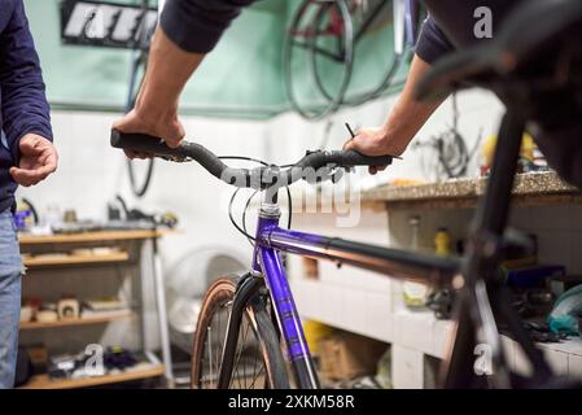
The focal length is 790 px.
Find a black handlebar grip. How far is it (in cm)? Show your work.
Location: (147, 144)
Endpoints: (112, 136), (187, 154)
Span in pixels = sqrt((187 - 112)^2 + (154 - 136)^2) = 77 px
True span: about 12.5 cm
Distance from the camera = focal length * true span / span in pixels = 790 * 12.5 / 77 = 128.2 cm
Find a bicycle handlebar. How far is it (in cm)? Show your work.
Location: (244, 174)
Endpoints: (112, 145), (389, 164)
Span in pixels = sqrt((389 - 112)^2 + (164 - 145)^2) = 278 px
True span: about 48.1 cm
Distance from the camera = focal length * true span / span in pixels = 790 * 48.1 / 278 = 136.7 cm
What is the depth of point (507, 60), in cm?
93.4
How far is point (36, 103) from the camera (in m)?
1.450
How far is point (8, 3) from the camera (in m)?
1.404
